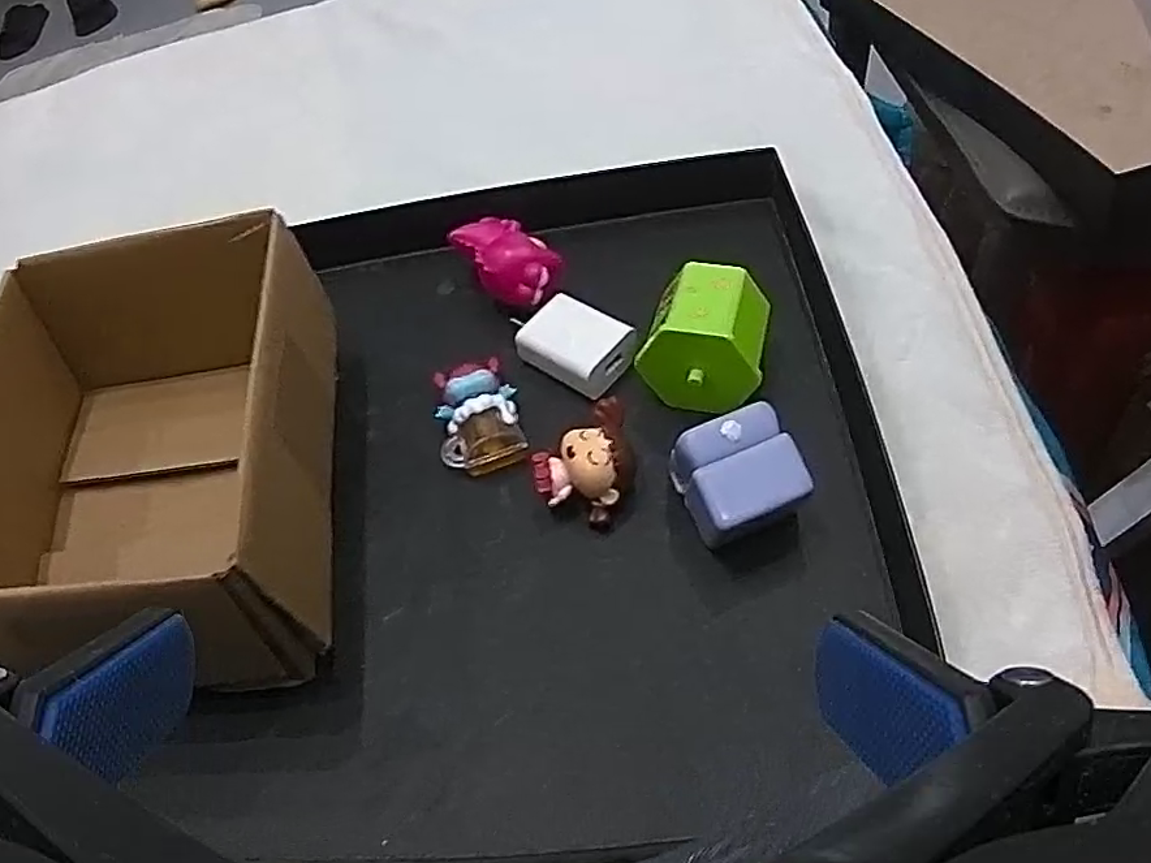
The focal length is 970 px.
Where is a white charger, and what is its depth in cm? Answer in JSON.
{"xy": [576, 345], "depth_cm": 45.6}
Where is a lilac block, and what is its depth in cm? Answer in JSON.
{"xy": [742, 475], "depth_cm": 36.9}
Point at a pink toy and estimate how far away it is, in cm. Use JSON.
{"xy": [508, 263], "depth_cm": 48.0}
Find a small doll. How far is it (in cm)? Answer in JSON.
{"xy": [589, 465], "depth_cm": 40.1}
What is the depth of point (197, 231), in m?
0.447
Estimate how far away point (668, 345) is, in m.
0.418
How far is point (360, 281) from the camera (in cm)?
54.4
